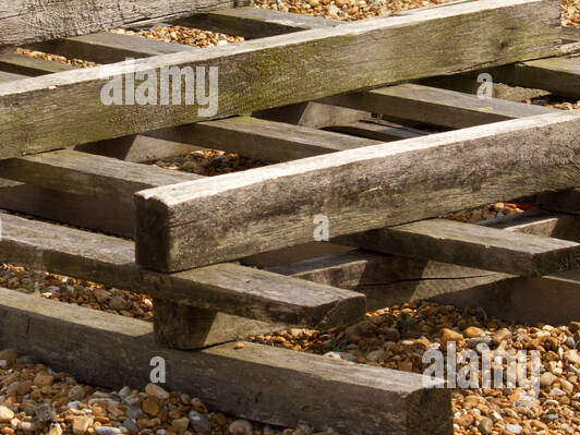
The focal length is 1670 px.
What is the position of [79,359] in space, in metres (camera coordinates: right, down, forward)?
(-0.61, 0.41, 4.85)

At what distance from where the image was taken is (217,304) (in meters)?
4.44

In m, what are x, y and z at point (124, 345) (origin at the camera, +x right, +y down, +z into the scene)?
(-0.47, 0.36, 4.76)

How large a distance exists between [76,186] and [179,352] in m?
0.97

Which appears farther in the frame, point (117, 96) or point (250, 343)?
point (117, 96)

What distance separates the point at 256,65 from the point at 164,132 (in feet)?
1.38

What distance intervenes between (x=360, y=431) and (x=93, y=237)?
1039 mm

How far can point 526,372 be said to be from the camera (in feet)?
16.2

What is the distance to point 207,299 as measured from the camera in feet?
14.6

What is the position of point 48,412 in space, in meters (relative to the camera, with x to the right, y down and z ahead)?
(-0.67, 0.54, 4.62)

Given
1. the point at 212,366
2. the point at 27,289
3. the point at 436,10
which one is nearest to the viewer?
the point at 212,366

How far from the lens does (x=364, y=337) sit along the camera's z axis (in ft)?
16.9

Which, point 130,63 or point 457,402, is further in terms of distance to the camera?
point 130,63

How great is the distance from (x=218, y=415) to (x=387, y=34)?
206 cm

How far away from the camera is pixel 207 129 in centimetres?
591

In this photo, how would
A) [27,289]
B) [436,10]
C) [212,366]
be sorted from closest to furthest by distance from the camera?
[212,366], [27,289], [436,10]

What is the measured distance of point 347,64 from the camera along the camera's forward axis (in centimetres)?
613

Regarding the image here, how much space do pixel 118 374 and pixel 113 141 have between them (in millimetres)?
1596

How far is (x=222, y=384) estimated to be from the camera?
182 inches

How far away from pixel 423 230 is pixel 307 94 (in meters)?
1.24

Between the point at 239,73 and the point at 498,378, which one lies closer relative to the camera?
the point at 498,378

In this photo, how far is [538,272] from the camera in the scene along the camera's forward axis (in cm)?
478

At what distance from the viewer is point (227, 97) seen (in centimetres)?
589
